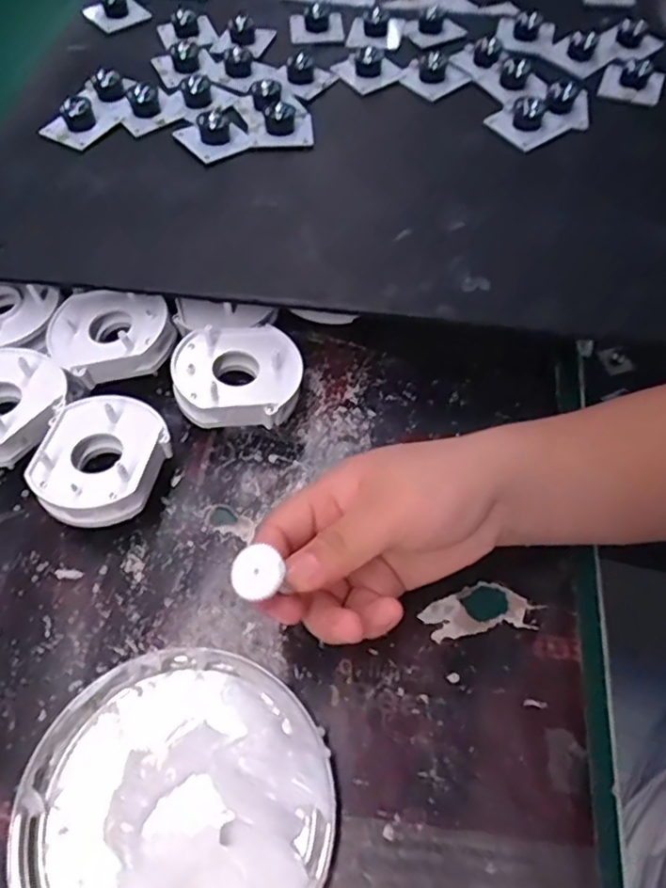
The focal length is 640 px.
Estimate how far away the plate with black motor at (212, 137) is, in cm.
43.2
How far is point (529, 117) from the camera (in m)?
0.44
